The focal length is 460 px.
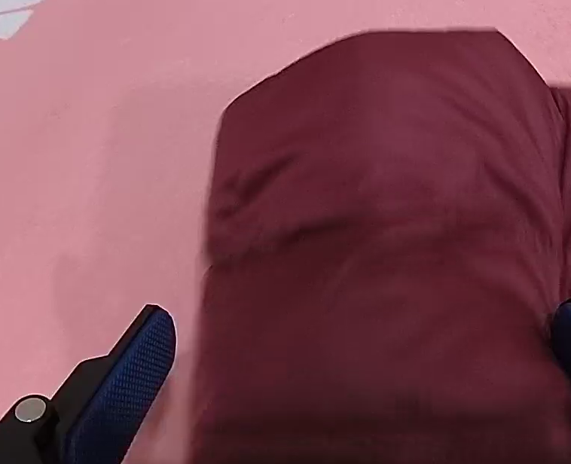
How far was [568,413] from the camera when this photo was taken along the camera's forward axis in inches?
3.49

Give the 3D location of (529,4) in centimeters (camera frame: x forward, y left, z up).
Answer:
(22.7, -14.3, 13.5)

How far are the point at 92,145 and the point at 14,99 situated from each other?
0.315 feet

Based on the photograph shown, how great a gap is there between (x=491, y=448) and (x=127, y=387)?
0.081 meters

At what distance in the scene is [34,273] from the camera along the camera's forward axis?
200mm

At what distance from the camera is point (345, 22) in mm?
246

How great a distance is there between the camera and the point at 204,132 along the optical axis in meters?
0.228

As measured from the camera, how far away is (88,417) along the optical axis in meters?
0.080

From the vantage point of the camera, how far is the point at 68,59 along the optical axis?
0.280 metres

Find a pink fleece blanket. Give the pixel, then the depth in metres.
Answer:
(59,142), 0.244 metres

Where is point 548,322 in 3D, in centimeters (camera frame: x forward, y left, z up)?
(10.6, -6.7, -2.5)

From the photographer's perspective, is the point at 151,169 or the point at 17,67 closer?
the point at 151,169

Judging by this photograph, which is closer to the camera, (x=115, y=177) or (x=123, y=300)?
(x=123, y=300)

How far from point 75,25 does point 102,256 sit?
201 millimetres

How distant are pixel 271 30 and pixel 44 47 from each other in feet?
0.584

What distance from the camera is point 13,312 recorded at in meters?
0.188

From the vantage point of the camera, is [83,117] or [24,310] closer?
[24,310]

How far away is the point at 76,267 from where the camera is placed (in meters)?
0.199

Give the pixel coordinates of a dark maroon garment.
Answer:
[390,218]
